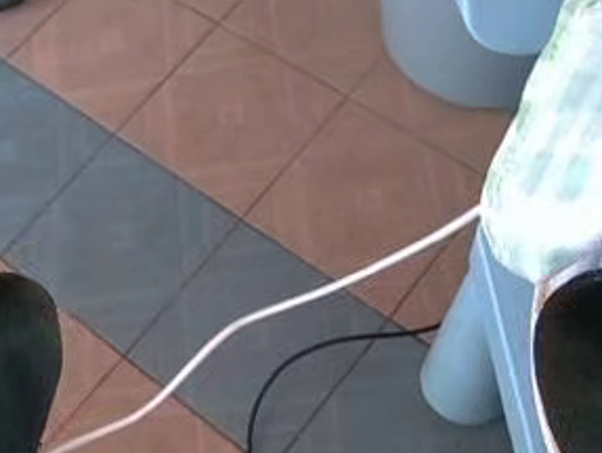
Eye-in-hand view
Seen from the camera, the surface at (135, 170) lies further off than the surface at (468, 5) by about fifty-seven centimetres.
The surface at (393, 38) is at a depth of ninety-four centimetres.
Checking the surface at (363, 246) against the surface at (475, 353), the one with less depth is the surface at (475, 353).
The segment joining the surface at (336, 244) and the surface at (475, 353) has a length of twenty-three centimetres.
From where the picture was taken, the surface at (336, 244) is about eighty-nine centimetres away.
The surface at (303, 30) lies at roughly one hundred centimetres from the camera.
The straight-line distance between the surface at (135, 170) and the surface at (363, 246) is twenty-seven centimetres.
